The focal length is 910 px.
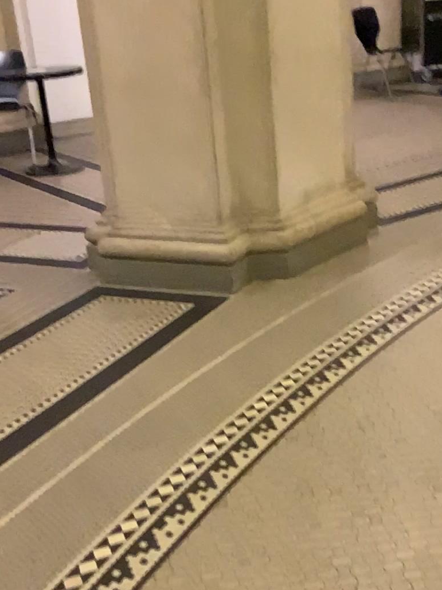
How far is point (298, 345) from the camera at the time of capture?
10.9ft

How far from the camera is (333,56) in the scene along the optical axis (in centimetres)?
457

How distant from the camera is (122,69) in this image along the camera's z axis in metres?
3.97

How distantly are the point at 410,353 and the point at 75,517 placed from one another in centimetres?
138

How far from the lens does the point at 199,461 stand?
262cm

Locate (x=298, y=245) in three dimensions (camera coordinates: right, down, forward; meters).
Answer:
(0.37, -0.23, 4.33)

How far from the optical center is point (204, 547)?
7.29ft

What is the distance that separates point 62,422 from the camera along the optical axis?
293cm

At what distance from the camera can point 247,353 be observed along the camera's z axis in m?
3.31

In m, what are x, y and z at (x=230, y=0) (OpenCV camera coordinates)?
(0.04, -1.23, 3.92)

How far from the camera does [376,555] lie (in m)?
2.12

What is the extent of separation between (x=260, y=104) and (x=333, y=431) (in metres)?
1.83

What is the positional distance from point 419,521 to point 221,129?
2281mm

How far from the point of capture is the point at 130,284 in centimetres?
414

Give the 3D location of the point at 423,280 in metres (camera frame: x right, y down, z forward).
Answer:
(0.87, -0.06, 3.89)
